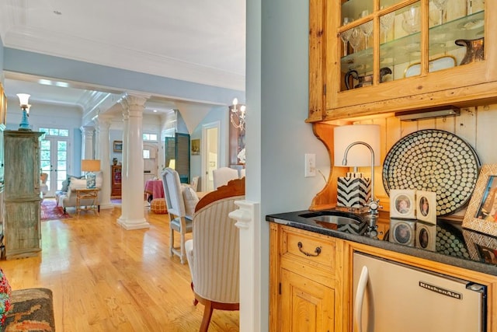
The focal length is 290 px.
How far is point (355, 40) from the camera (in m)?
1.477
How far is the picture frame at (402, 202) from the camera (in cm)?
132.2
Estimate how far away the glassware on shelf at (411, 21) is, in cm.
128.4
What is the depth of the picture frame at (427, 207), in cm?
125.5
